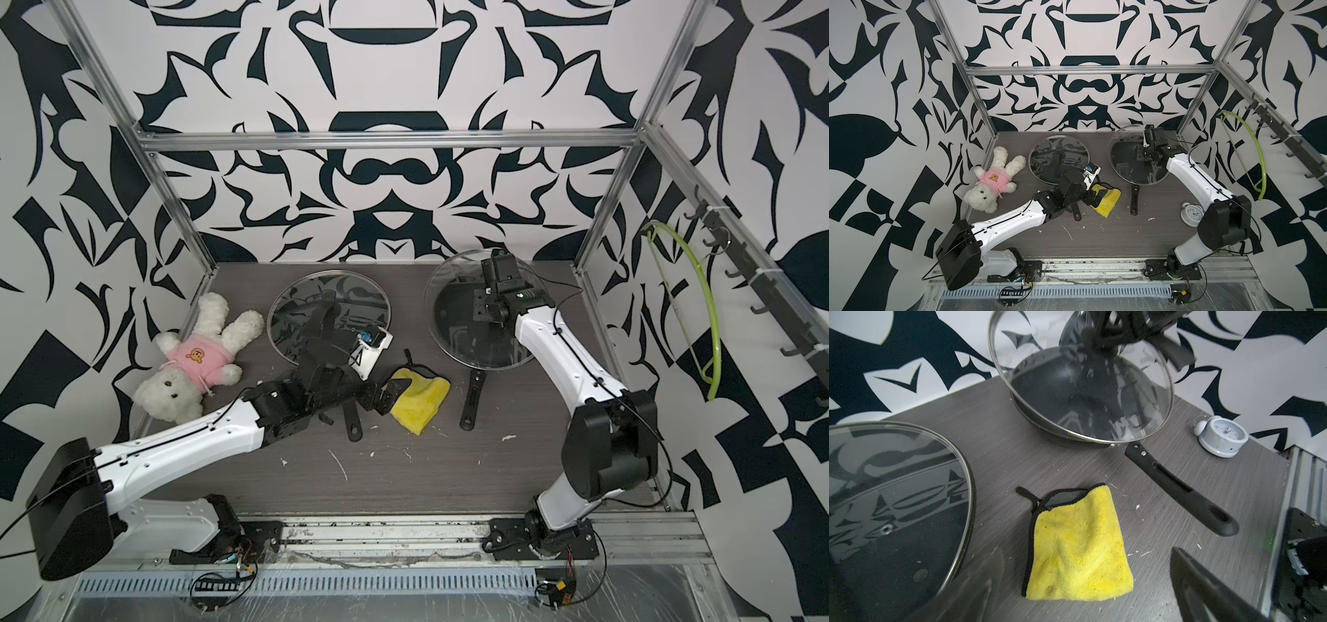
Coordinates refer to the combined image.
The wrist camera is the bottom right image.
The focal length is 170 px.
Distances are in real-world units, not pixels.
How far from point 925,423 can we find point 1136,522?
476mm

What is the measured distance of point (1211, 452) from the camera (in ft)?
1.368

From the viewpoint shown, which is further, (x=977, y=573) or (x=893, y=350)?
(x=893, y=350)

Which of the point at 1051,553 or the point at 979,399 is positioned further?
the point at 979,399

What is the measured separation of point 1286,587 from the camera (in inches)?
10.72

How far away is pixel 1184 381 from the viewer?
552 millimetres

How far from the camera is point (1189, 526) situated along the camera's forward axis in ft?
1.028

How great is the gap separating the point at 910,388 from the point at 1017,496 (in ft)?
1.202

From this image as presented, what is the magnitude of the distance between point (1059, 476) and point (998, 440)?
156 mm

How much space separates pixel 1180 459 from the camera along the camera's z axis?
398 millimetres

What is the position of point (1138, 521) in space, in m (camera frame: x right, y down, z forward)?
(0.099, 0.102, 0.311)

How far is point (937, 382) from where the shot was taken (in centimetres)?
43.1

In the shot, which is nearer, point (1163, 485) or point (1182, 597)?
point (1182, 597)

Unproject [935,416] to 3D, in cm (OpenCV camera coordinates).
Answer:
(-33.3, -9.4, 39.1)

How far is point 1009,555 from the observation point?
261 millimetres

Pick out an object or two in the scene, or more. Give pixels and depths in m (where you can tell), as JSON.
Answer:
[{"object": "glass pot lid", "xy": [1088, 391]}, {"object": "yellow cloth", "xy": [1076, 547], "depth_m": 0.236}]

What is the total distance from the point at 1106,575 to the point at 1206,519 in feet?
0.462

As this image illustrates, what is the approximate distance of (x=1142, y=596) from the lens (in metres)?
0.251
